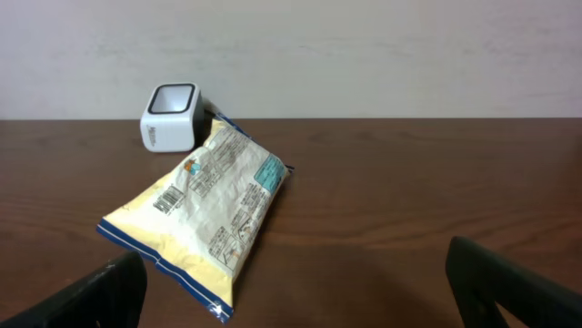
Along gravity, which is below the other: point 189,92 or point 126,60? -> Point 189,92.
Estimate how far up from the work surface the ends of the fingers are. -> 165 millimeters.
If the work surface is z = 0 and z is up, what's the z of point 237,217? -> 46 millimeters.
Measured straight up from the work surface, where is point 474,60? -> 112 millimeters.
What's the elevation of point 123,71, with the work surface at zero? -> 103 millimeters.
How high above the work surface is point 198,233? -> 60 millimeters.
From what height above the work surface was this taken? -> 244 millimeters.
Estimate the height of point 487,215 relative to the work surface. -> 0 millimeters.
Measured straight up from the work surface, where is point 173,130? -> 42 millimeters.
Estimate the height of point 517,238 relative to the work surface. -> 0 millimeters.
